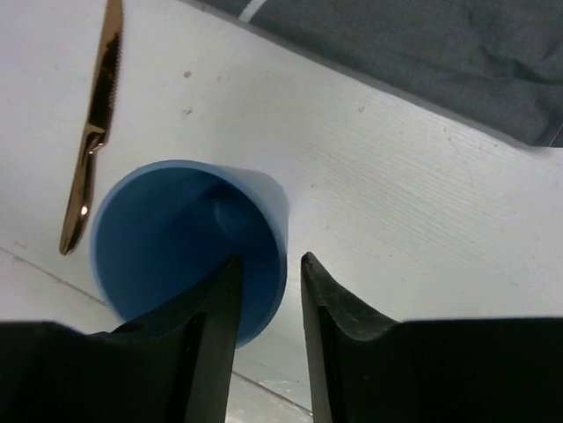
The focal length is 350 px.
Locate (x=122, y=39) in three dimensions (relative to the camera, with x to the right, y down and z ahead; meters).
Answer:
(-0.117, -0.127, 0.250)

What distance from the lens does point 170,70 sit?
25.1 centimetres

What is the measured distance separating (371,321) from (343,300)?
15 millimetres

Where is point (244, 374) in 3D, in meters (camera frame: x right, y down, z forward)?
(-0.033, 0.138, 0.298)

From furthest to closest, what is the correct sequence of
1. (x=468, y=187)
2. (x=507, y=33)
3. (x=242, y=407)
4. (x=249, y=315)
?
(x=242, y=407), (x=468, y=187), (x=507, y=33), (x=249, y=315)

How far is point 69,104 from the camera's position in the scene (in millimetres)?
266

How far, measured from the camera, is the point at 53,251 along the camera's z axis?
29.6 centimetres

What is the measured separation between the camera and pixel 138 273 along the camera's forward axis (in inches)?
6.85

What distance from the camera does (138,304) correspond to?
16.5 cm

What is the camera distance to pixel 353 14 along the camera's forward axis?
223mm

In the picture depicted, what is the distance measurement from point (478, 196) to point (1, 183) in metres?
0.377

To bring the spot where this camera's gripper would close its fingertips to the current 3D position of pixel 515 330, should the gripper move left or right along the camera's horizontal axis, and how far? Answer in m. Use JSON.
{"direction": "right", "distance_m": 0.027}

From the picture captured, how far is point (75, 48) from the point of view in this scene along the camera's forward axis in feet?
0.840

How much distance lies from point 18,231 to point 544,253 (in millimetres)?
420

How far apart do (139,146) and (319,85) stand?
144 millimetres

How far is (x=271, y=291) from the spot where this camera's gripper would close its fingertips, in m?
0.021

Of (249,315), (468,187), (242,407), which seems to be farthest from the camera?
(242,407)

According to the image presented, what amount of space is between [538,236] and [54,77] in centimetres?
37.9

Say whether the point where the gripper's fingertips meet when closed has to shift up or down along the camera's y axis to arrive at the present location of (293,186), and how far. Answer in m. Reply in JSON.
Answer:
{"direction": "up", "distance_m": 0.040}

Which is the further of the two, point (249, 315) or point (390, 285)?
point (390, 285)

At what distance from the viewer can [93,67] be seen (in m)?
0.257

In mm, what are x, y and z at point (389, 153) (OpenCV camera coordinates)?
(75, -43, 246)

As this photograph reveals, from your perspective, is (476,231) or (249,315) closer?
(249,315)

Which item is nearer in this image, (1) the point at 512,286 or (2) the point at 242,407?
(1) the point at 512,286

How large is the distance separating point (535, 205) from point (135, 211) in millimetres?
259

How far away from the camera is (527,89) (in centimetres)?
21.5

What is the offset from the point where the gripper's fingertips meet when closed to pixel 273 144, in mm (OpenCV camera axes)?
(-2, -70, 105)
